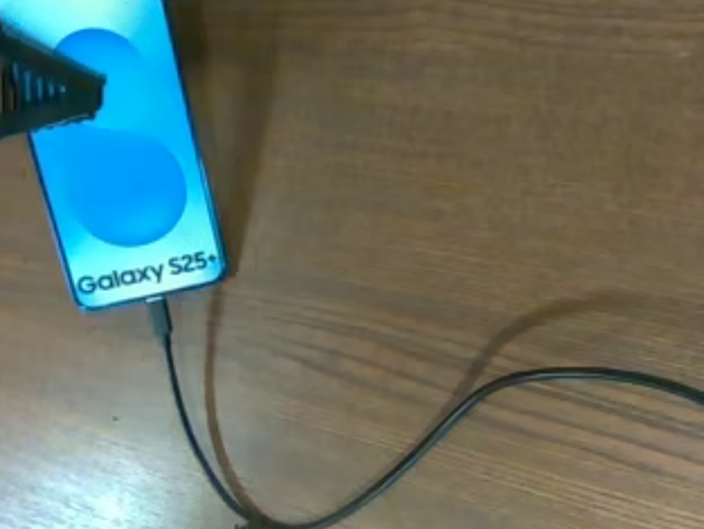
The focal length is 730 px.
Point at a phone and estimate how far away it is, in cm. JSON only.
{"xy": [118, 160], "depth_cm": 35.2}
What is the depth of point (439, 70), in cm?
34.3
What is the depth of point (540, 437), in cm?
32.0
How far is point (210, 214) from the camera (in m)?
0.370
